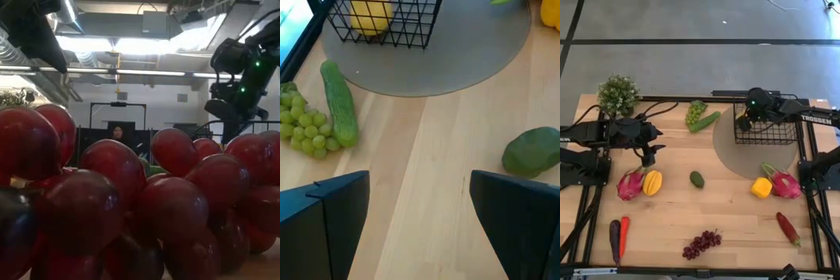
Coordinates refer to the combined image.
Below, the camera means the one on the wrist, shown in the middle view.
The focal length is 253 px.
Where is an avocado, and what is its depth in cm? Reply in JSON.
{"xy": [535, 152], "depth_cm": 28.4}
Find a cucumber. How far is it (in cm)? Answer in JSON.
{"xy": [339, 114], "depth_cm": 35.3}
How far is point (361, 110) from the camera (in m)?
0.39
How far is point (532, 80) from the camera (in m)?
0.38
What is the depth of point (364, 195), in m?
0.10
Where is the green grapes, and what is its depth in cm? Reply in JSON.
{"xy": [299, 131], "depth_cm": 34.1}
